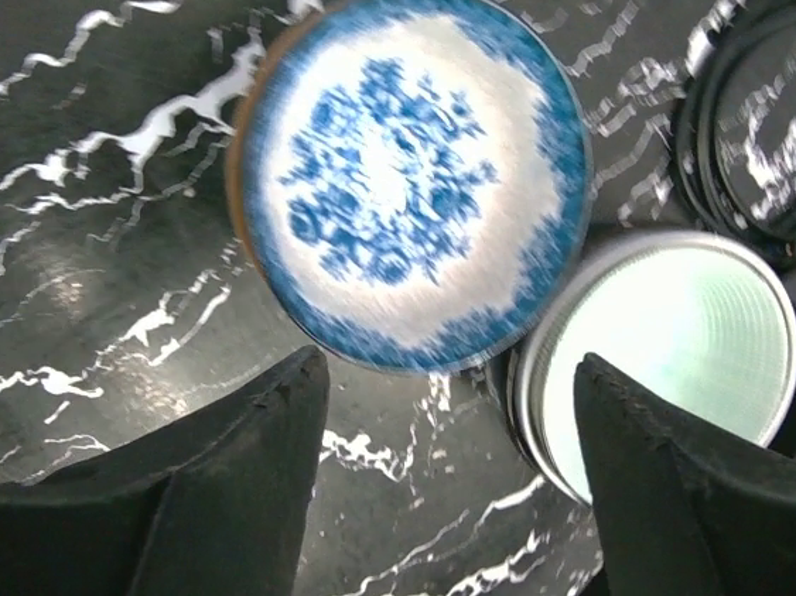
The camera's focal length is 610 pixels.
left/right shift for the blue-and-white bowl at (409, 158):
Left: 1.6 centimetres.
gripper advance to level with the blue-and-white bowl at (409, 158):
10.0 centimetres.
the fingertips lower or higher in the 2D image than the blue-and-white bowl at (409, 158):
Lower.
